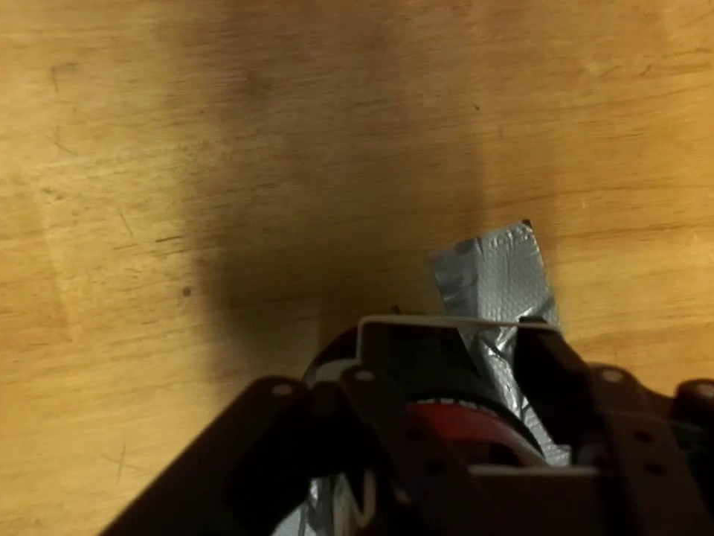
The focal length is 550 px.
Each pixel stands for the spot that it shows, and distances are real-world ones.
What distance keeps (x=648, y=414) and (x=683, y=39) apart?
0.209m

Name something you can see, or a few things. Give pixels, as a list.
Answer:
- pale rubber band (427, 321)

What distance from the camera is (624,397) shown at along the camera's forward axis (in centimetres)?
11.7

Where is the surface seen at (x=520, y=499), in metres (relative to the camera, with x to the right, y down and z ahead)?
(0.027, 0.038, 0.089)

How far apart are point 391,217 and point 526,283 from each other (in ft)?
0.229

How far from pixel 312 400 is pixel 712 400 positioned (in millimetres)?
85

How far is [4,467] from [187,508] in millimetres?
216

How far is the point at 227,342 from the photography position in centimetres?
24.6

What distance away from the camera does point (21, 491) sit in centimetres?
24.7

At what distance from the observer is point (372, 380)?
12.3cm

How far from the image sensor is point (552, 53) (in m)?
0.240

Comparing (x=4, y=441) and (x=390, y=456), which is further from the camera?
(x=4, y=441)

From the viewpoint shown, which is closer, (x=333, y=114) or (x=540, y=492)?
(x=540, y=492)

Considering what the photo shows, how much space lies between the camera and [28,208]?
0.765 ft

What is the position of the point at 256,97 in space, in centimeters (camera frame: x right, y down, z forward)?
(-4.3, -7.3, 23.4)

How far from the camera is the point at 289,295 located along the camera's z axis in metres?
0.246

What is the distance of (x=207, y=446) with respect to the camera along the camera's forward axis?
9.9 centimetres

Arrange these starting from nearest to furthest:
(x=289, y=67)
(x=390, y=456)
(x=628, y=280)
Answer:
(x=390, y=456)
(x=289, y=67)
(x=628, y=280)
